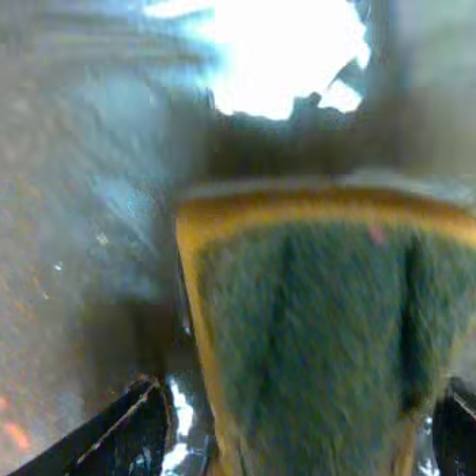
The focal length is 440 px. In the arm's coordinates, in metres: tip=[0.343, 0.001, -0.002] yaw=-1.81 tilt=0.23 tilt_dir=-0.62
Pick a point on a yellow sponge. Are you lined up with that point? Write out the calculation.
Yellow sponge: at (335, 327)
Where the gripper would land: (297, 404)
Error right in the image ≈ 0.005 m
Error up in the image ≈ 0.025 m
Image right, in the arm's axes = (cos(yaw), sin(yaw)) = (cos(-1.81), sin(-1.81)) = (-0.237, -0.972)
Image up, in the arm's axes = (-sin(yaw), cos(yaw)) = (0.972, -0.237)
Move = error right · image right + error up · image up = 0.005 · (-0.237, -0.972) + 0.025 · (0.972, -0.237) = (0.023, -0.011) m
Target = tip + move = (0.343, 0.001) + (0.023, -0.011) = (0.366, -0.010) m
Length of the move = √(0.023² + (-0.011)²) = 0.025 m
Lined up (within 0.02 m)? 0.025 ≥ 0.02, so no
